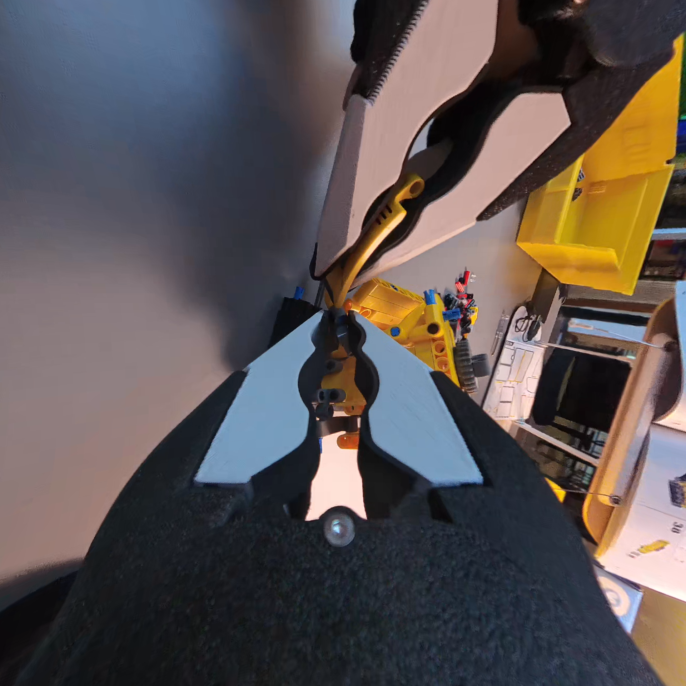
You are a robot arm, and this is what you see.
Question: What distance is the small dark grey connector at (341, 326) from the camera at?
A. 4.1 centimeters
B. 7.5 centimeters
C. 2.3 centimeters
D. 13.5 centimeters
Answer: D

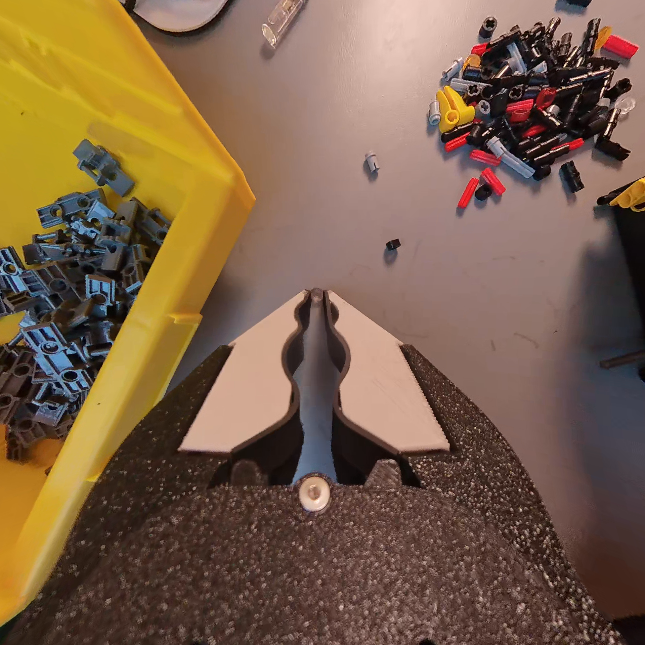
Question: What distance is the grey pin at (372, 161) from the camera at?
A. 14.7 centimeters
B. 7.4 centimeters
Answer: A

